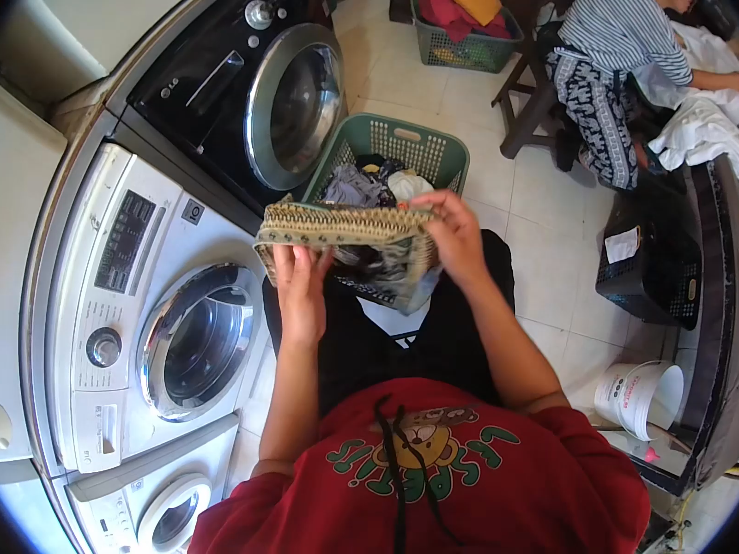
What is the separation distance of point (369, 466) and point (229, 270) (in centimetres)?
59.0

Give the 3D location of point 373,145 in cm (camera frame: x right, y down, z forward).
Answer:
(1.5, -47.3, 94.6)

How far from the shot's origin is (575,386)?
3.080ft

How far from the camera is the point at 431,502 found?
0.161 m

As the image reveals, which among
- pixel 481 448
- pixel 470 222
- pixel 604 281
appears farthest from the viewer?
pixel 604 281

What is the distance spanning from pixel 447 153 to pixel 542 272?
61.1cm

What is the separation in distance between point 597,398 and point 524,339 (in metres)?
1.060

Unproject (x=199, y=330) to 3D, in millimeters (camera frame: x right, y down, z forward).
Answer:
(-453, 146, 656)

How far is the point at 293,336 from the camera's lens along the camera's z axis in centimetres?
29.0

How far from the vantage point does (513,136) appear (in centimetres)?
97.0

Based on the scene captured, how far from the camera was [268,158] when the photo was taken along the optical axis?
606 mm

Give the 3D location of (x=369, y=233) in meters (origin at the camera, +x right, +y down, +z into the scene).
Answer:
(0.000, -0.044, 0.287)

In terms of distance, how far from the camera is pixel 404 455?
209 millimetres

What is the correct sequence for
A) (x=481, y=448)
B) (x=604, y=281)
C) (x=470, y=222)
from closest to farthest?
(x=481, y=448), (x=470, y=222), (x=604, y=281)

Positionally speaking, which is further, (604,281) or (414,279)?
(604,281)

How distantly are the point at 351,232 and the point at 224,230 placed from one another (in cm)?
41.3

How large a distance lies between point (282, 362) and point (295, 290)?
0.295 ft

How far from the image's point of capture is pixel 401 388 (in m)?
0.362

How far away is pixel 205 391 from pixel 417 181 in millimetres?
918

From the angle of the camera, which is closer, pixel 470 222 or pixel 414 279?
pixel 470 222

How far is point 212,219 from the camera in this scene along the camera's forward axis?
50.4 centimetres

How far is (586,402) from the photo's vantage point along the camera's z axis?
913 millimetres
